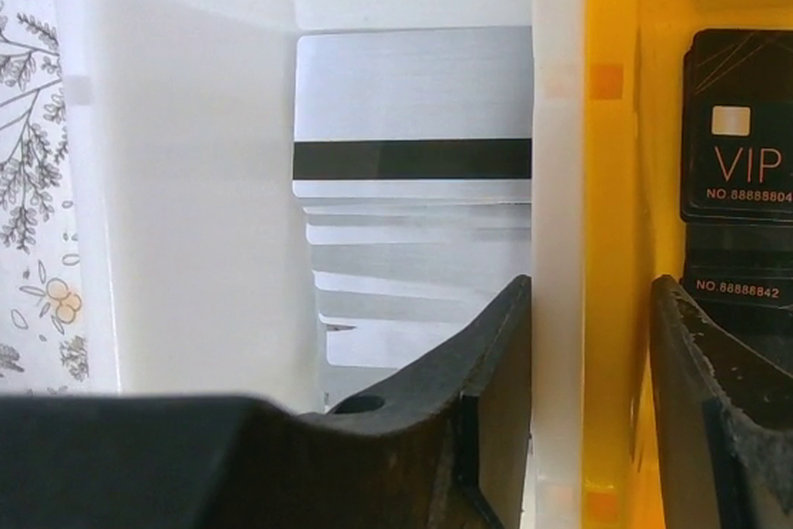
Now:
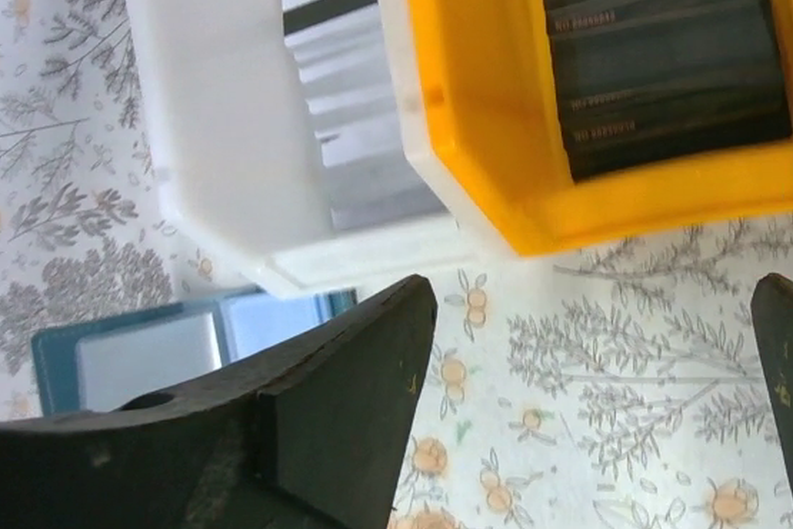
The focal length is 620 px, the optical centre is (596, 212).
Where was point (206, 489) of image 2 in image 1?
on the gripper
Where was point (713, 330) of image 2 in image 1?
out of view
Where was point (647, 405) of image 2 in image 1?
out of view
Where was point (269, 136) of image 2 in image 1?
[268, 346]
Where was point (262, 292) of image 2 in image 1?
hidden
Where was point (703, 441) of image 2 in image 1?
out of view
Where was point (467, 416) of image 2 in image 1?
out of view
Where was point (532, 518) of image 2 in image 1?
out of view
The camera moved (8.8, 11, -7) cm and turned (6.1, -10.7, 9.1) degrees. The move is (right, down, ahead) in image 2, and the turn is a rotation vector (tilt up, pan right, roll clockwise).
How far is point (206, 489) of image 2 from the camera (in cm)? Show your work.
Match in image 1: it moves with the camera, so can't triangulate
Estimated depth ≈ 6.3 cm
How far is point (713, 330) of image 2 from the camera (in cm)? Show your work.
Match in image 1: out of view, so can't triangulate
Estimated depth ≈ 24.7 cm
